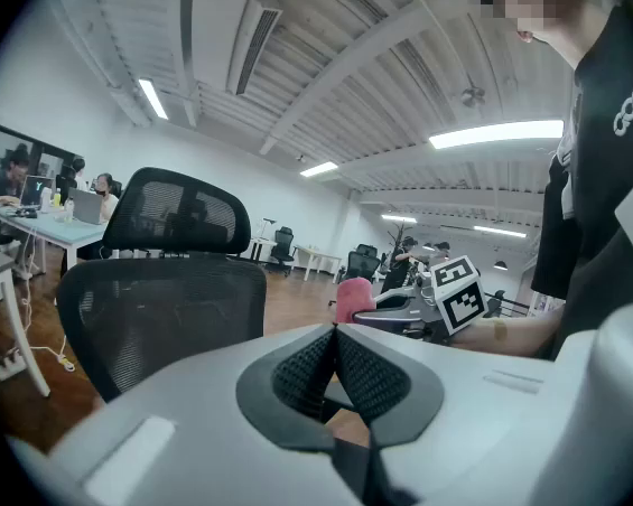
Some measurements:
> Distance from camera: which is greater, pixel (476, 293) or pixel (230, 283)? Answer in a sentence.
I think pixel (230, 283).
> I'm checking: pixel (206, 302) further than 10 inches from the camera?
Yes.
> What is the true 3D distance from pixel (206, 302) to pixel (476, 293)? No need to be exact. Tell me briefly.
Looks like 19 inches.
